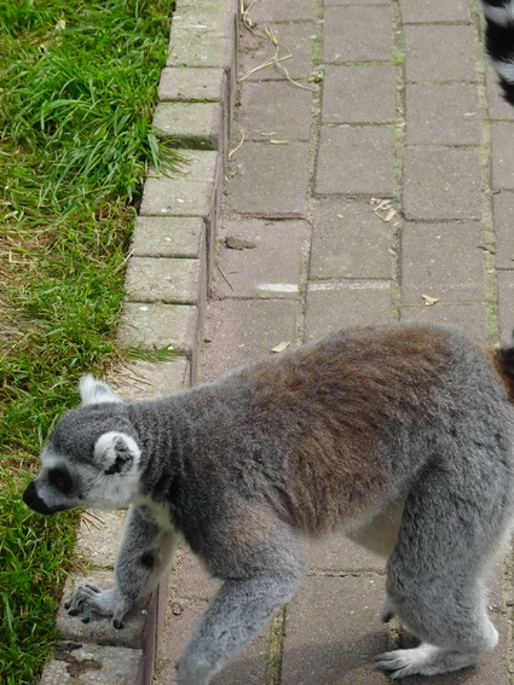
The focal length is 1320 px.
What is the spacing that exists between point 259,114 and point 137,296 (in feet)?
4.87

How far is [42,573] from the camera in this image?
3.51 meters

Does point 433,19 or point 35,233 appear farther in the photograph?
point 433,19

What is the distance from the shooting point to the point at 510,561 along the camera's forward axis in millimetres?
3808

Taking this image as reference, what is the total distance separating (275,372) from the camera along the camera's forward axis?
11.1 feet

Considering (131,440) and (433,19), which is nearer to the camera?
(131,440)

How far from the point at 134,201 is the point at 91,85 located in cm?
61

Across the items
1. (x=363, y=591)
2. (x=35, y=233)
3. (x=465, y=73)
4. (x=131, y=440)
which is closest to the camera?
(x=131, y=440)

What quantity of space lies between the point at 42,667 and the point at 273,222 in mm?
2184

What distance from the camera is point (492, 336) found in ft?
14.5

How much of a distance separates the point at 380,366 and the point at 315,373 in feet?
0.54

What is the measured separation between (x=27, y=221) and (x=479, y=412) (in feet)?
6.84

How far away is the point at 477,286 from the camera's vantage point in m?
4.64

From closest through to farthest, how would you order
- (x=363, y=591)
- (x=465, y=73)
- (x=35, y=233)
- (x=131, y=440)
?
(x=131, y=440) < (x=363, y=591) < (x=35, y=233) < (x=465, y=73)

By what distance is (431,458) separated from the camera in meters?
3.28

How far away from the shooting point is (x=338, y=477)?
3.28 metres

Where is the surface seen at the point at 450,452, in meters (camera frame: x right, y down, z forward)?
(0.48, 0.27, 3.26)

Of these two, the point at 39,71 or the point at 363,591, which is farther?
the point at 39,71

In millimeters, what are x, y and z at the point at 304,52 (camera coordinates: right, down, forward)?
(206, -1263, 5770)

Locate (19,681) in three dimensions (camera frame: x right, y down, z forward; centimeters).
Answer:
(-58, 83, 326)

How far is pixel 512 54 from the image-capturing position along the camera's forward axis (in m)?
3.13

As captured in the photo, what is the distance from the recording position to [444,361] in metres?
3.31

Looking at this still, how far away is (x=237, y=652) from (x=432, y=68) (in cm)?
313
